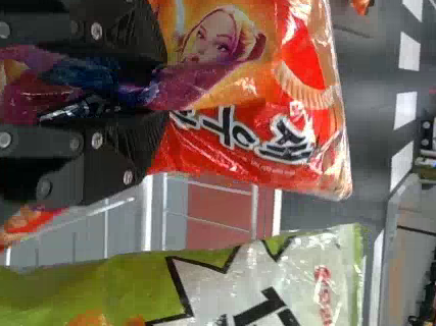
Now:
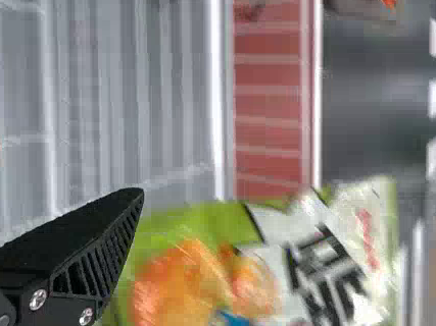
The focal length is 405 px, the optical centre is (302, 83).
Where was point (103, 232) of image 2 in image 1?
out of view
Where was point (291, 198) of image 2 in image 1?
[233, 252]
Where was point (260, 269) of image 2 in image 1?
out of view
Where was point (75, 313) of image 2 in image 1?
on the gripper
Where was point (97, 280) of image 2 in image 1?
out of view
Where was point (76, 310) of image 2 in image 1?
on the gripper
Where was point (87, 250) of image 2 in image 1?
on the gripper
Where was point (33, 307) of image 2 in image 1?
on the gripper
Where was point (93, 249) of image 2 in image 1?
out of view
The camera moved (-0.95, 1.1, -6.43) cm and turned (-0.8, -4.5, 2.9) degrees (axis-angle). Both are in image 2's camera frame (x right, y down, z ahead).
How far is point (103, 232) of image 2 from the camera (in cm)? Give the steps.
Match in image 1: out of view, so can't triangulate
Depth ≈ 12.8 cm
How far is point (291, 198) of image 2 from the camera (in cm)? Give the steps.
Match in image 1: (233, 252)
Lens distortion: small
With the camera's turn undone = (233, 252) rotated by (0.8, 4.5, -2.9) degrees = (274, 246)
Disparity in y = 246 − 198 = 48 px
Pixels from centre = 246 − 83 = 163 px
Depth = (focal length × move down − pixels from centre × move ahead) / disparity = (405 × 1.1 − 163 × (-6.43)) / 48 = (445.5 − (-1048.09)) / 48 = 1493.59 / 48 = 31.1 cm
